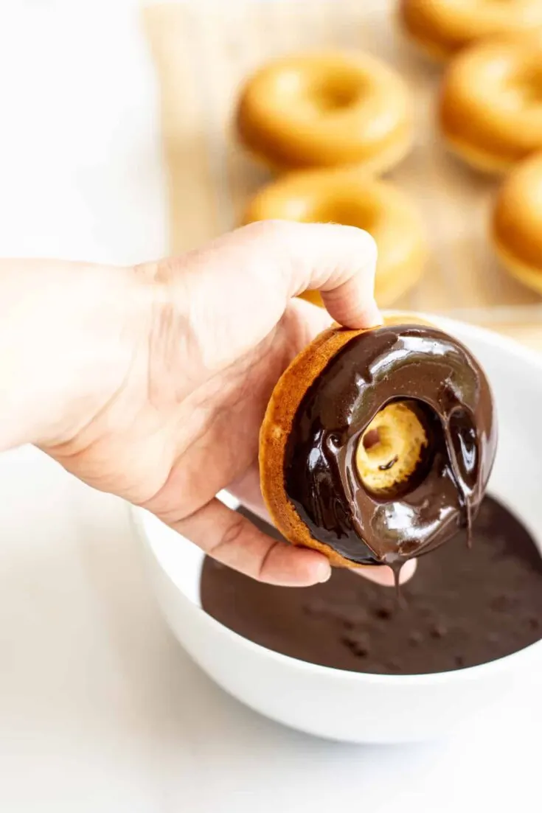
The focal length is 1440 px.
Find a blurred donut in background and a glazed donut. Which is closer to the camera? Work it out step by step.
Blurred donut in background: pixel (352, 211), depth ≈ 63.2 cm
Glazed donut: pixel (377, 444), depth ≈ 45.5 cm
Depths: 45.5 < 63.2
Closer to the camera: glazed donut
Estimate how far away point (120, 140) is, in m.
0.697
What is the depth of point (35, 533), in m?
0.502
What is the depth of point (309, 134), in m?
0.657
